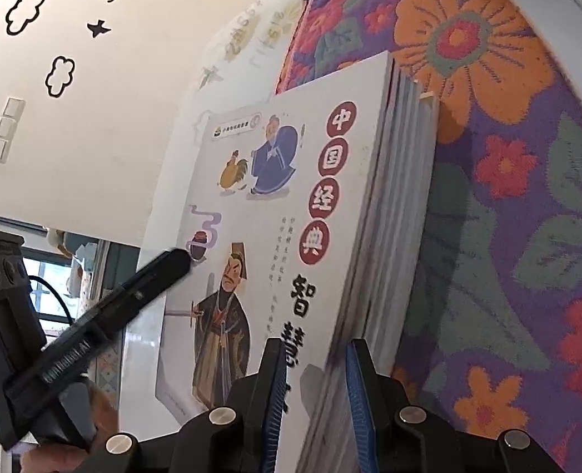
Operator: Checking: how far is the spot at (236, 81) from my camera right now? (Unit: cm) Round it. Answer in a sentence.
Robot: The z-distance from the camera to the spot at (236, 81) is 40 cm.
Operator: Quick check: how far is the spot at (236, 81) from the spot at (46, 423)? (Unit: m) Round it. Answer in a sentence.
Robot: The actual distance between the spot at (236, 81) and the spot at (46, 423) is close to 0.41 m.
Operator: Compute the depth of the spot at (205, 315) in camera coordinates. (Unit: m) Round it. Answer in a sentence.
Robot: From the viewpoint of this photo, the spot at (205, 315) is 0.20 m away.
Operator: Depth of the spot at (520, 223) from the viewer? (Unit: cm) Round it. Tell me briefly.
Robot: The spot at (520, 223) sits 11 cm from the camera.
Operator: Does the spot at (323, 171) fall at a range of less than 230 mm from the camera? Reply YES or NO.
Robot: YES
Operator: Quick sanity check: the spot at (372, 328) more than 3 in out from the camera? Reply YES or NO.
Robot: YES
